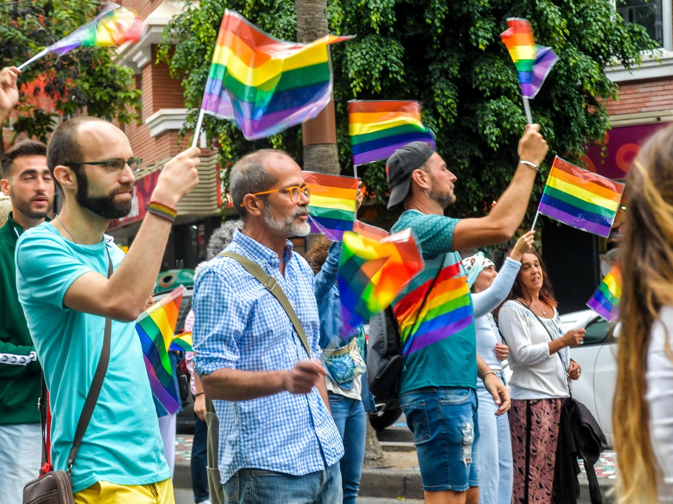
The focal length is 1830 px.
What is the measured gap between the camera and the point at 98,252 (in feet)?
20.6

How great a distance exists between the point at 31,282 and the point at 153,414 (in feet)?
2.24

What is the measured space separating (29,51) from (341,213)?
70.9 feet

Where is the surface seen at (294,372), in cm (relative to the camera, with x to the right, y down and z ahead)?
(-13, 37, 562)

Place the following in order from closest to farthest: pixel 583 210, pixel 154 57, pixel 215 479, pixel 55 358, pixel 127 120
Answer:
pixel 55 358 < pixel 215 479 < pixel 583 210 < pixel 127 120 < pixel 154 57

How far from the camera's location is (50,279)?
567 centimetres

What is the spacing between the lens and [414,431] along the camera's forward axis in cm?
853

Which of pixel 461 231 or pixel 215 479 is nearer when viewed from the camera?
pixel 461 231

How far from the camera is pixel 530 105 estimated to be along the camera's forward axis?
86.6ft

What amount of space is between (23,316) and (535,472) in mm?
4809

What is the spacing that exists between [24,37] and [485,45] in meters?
9.58

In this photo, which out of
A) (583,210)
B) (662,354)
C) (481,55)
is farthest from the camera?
(481,55)

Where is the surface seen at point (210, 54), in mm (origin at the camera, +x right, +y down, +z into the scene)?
(-1924, -3019, 27937)

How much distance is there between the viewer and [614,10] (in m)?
27.1

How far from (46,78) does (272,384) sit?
28.4 metres

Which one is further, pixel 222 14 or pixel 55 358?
pixel 222 14

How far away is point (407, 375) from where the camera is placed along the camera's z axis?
27.7 feet

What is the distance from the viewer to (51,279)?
5664mm

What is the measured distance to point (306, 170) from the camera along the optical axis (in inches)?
475

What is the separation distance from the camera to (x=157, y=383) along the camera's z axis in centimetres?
750

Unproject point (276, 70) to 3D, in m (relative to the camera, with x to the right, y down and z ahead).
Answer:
(-0.22, -0.66, 6.68)

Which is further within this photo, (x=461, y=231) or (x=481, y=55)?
(x=481, y=55)

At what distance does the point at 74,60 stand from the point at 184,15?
291 cm
